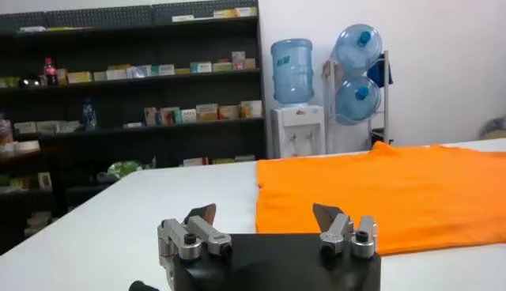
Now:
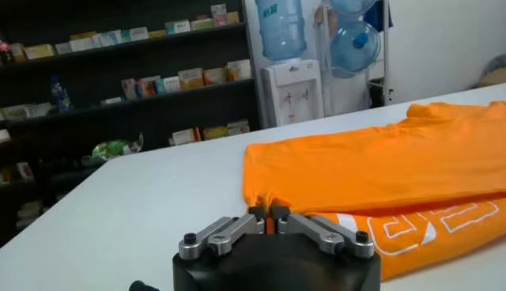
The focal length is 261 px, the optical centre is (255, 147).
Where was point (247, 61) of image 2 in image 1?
[259, 101]
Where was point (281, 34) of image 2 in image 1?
[291, 81]
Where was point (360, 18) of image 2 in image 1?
[364, 74]
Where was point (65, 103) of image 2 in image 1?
[92, 123]
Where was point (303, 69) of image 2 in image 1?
[309, 114]
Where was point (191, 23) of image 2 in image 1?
[213, 65]
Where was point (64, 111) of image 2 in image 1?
[90, 129]
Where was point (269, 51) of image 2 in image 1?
[279, 94]
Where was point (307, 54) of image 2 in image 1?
[313, 101]
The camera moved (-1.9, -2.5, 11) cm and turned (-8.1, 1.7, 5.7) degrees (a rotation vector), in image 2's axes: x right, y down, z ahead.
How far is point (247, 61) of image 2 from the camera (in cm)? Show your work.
Match in image 1: (259, 101)
Lens distortion: small
Corrected for the turn = (259, 101) rotated by (8.1, -1.7, -5.7) degrees = (245, 62)
Parallax in x = 245 - 247 = -2 px, too small to triangulate
Depth ≈ 152.6 cm
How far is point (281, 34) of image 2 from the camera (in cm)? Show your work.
Match in image 1: (291, 81)
Lens distortion: small
Corrected for the turn = (291, 81) rotated by (8.1, -1.7, -5.7) degrees = (276, 37)
Parallax in x = 276 - 281 = -5 px, too small to triangulate
Depth ≈ 147.1 cm
